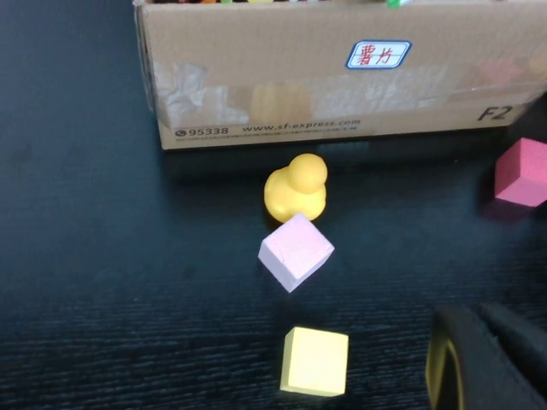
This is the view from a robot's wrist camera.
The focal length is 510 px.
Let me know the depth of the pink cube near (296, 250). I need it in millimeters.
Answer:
Approx. 355 mm
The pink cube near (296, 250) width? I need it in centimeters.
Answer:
Approx. 4.8 cm
